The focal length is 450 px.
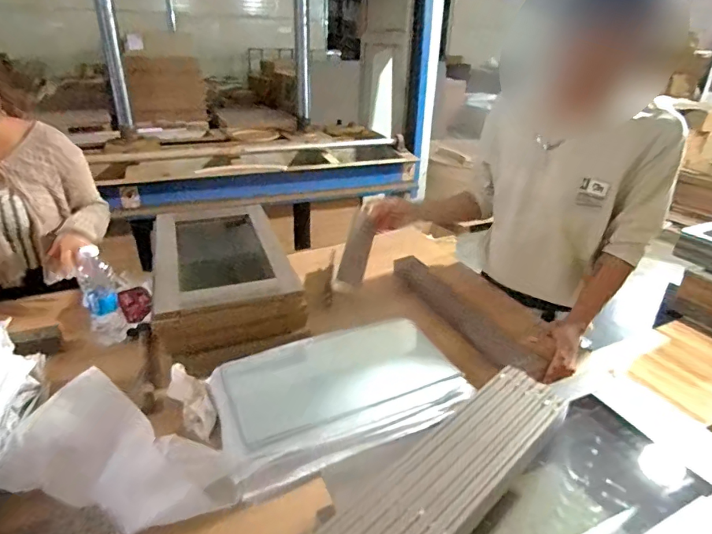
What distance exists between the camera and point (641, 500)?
61.8cm

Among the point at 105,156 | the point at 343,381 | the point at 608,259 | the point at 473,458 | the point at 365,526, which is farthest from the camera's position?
the point at 105,156

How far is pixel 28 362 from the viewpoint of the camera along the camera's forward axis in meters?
0.817

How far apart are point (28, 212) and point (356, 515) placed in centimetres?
111.1

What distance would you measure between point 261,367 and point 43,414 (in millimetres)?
378

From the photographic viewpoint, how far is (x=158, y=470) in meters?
0.647

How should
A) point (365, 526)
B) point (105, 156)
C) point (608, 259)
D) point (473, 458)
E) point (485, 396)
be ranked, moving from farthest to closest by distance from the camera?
1. point (105, 156)
2. point (608, 259)
3. point (485, 396)
4. point (473, 458)
5. point (365, 526)

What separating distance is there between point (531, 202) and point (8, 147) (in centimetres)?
129.3

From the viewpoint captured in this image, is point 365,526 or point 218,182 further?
point 218,182

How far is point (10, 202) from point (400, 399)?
106.5 centimetres

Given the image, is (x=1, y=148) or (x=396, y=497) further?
(x=1, y=148)

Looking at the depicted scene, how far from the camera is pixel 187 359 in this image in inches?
36.39

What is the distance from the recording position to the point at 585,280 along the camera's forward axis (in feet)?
3.438

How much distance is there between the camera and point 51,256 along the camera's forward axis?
3.811 feet

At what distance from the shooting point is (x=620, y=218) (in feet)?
3.349

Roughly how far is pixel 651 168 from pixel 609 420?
57.1 centimetres

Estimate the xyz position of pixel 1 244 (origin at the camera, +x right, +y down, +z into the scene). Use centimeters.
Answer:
(-89.8, -5.6, 114.2)

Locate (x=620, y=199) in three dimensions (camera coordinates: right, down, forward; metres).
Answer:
(0.596, -0.152, 1.014)

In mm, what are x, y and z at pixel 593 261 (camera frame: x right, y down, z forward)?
(553, -13, 1047)

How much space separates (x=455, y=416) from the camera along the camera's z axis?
0.656m

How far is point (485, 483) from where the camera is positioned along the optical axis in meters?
0.556

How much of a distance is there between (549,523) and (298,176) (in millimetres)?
2223
